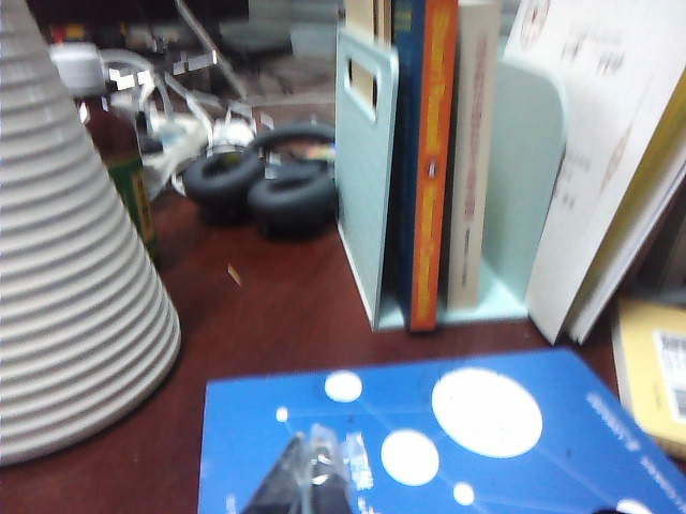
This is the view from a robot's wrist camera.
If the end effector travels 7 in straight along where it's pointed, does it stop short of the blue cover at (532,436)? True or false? False.
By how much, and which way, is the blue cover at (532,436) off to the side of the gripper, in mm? 99 mm right or so.
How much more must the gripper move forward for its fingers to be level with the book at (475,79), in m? Around 0.230 m forward.
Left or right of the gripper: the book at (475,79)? Easy: right.
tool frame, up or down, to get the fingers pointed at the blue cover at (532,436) You'd move down.
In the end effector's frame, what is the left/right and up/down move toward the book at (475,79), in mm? Go 77 mm right and 33 mm up.
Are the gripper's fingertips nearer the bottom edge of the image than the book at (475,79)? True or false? True.
